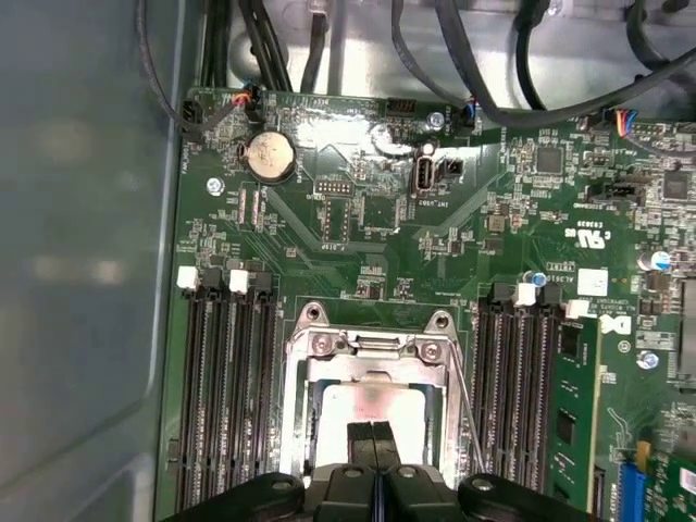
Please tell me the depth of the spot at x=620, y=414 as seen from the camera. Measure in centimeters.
roughly 18.8 centimeters
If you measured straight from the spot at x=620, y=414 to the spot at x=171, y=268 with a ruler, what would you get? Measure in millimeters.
roughly 207 millimeters
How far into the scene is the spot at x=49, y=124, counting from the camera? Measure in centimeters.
roughly 11.0 centimeters
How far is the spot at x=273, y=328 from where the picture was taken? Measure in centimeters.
roughly 18.4 centimeters
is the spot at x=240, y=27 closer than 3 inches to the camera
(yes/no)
no
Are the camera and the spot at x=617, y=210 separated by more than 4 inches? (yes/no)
yes
